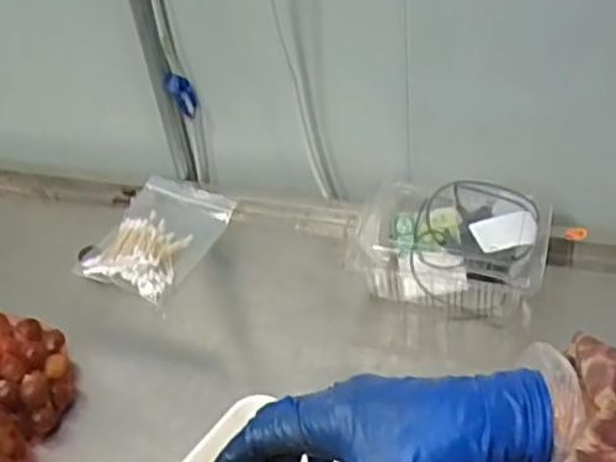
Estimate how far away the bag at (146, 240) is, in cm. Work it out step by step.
Edges: (75, 271), (236, 203)
Physical size ≈ 18.3 cm
Size in the image = √((236 − 75)² + (271 − 203)²) = 175 px
Focal length ≈ 750 px
Depth = focal length × physical size / size in the image = 750 × 18.3 / 175 = 78.4 cm
